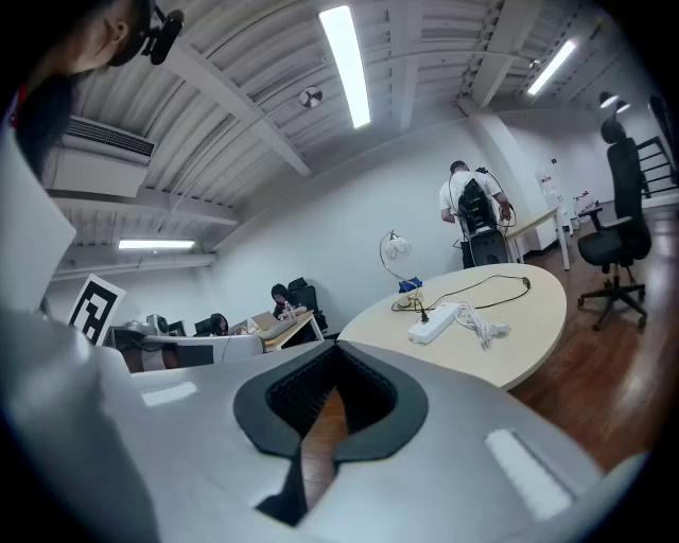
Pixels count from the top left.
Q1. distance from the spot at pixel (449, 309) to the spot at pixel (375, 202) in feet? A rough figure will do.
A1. About 6 ft apart.

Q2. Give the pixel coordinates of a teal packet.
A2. I can't tell, because I don't see any teal packet.

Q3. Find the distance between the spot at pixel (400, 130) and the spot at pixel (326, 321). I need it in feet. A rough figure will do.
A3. Somewhere around 10 ft.

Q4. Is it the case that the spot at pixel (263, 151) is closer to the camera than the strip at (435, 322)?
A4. Nope.

